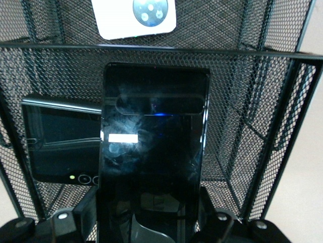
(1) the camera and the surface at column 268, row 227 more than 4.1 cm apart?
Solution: yes
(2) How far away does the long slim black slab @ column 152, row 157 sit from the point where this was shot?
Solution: 13.5 cm
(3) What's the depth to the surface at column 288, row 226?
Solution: 45.1 cm
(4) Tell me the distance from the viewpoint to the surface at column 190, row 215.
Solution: 13.7 cm
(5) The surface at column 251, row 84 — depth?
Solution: 22.8 cm
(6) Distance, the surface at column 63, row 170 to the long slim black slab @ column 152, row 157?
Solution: 9.9 cm
